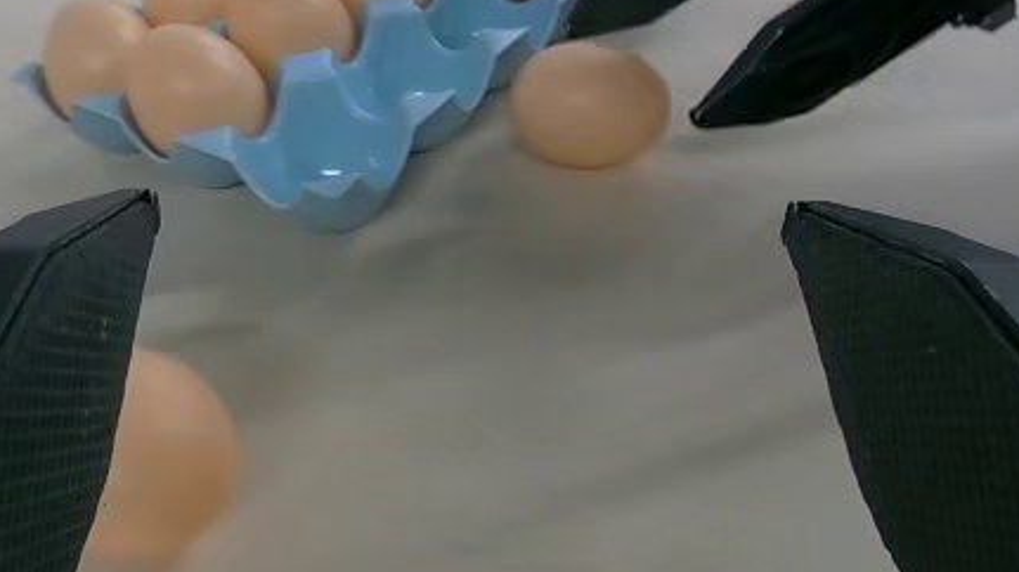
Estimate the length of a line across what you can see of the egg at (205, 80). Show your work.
True size ≈ 4.0 cm
Opposite edges: (126, 95), (256, 71)
Size in the image = √((256 − 126)² + (95 − 71)²) = 132 px
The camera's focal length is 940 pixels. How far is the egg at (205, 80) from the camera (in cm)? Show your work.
Distance = focal length × true size / size in the image = 940 × 4.0 / 132 = 28.5 cm
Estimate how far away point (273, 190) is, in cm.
26.1
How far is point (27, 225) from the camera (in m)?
0.084
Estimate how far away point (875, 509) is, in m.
0.084
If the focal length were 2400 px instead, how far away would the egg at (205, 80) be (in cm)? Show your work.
Distance = focal length × true size / size in the image = 2400 × 4.0 / 132 = 72.7 cm
